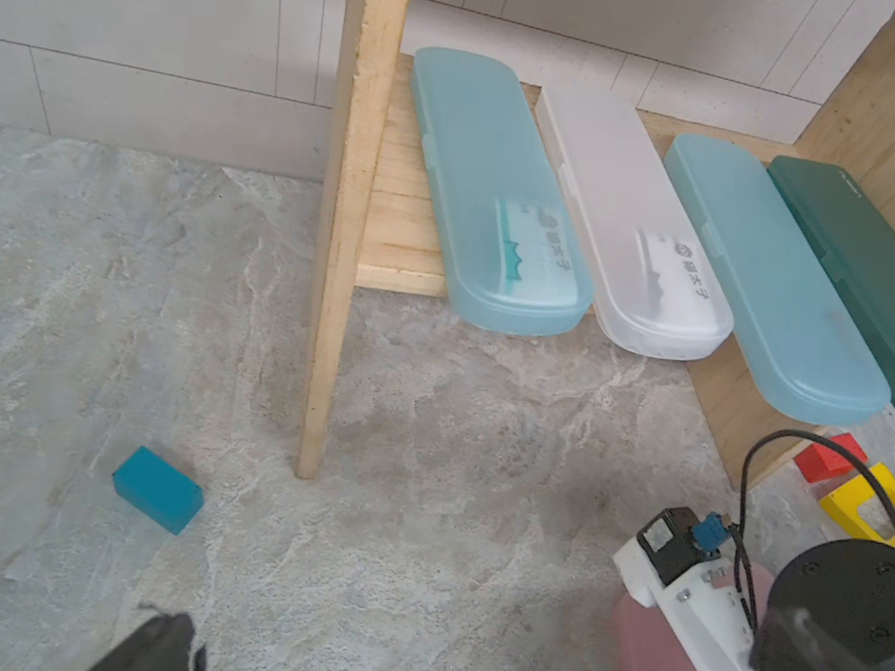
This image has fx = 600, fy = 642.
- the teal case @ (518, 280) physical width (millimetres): 69
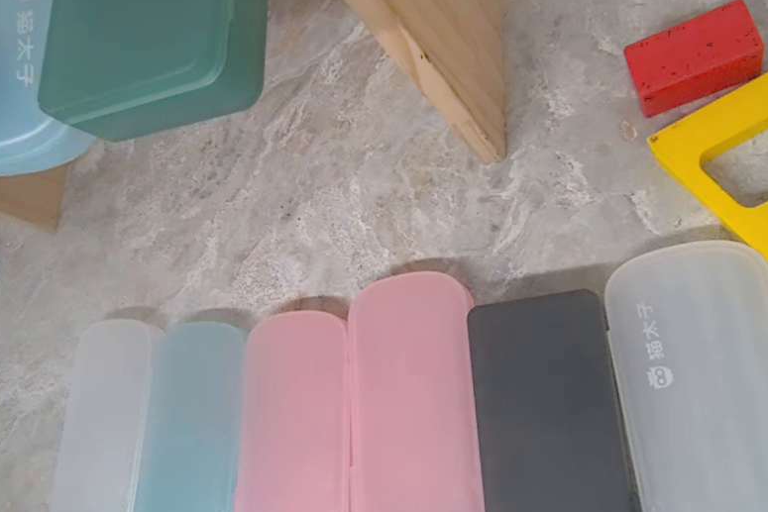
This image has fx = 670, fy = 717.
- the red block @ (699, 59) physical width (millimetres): 37
